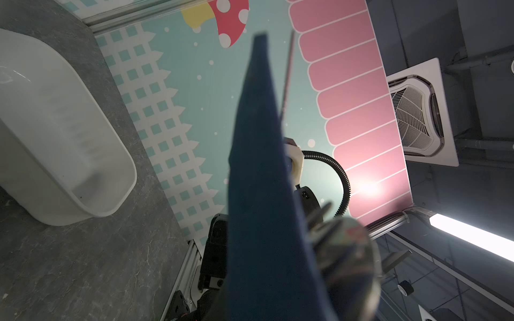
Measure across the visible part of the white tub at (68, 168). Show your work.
Actual span ≈ 24.1 cm
Edges: (68, 63), (68, 224)
Span in the image = 224 − 63 = 161 px
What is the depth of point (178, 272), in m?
0.508
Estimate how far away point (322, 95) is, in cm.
69.5
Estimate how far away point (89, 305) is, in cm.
25.8
